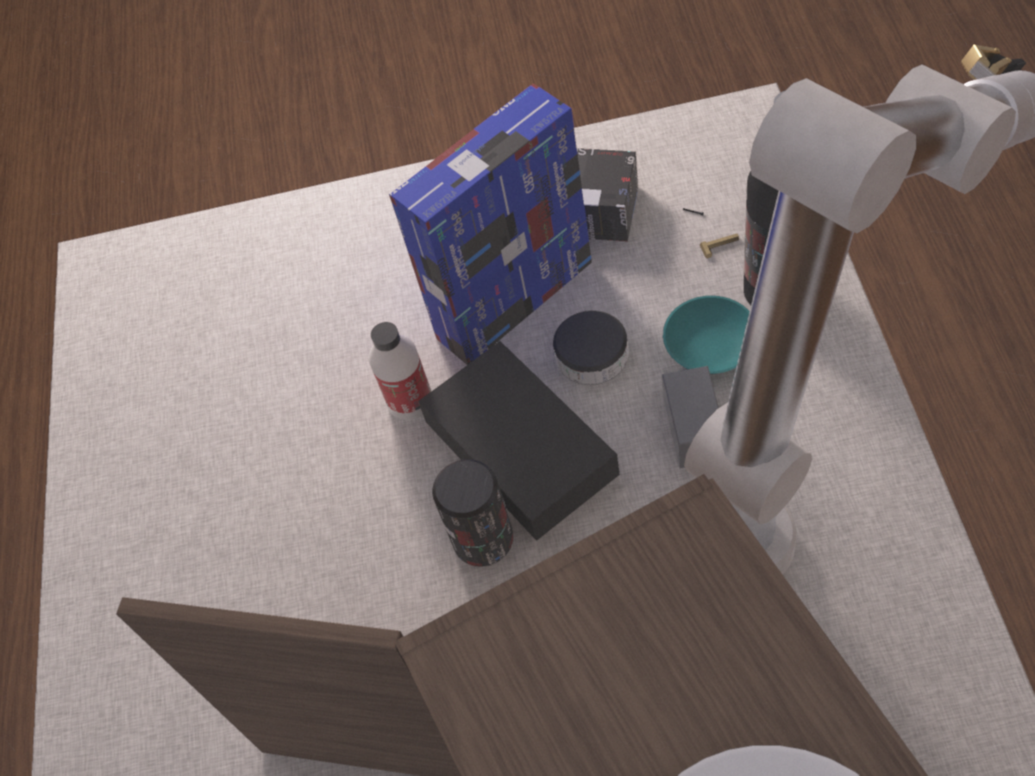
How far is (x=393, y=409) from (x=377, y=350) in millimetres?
102

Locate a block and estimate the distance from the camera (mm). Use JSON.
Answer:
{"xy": [687, 405], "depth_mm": 1309}

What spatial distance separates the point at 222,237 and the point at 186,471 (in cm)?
34.8

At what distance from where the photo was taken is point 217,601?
1.32m

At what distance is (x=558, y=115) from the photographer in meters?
1.28

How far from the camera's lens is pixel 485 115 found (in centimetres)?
290.3

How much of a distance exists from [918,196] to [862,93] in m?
0.32

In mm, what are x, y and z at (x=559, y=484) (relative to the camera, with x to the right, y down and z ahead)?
(44, 101, 1285)

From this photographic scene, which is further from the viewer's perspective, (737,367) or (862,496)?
(862,496)

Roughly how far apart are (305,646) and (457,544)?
37.0cm

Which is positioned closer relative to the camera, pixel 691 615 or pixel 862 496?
pixel 691 615

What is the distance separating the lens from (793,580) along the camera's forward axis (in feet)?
4.08

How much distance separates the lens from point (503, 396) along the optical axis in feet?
4.44

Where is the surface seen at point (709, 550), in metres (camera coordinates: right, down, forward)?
(0.138, 0.117, 0.882)

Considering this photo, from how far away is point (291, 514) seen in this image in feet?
4.47

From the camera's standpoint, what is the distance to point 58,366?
1521mm

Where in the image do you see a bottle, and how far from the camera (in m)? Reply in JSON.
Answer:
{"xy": [398, 371], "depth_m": 1.330}

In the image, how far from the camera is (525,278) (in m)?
1.41
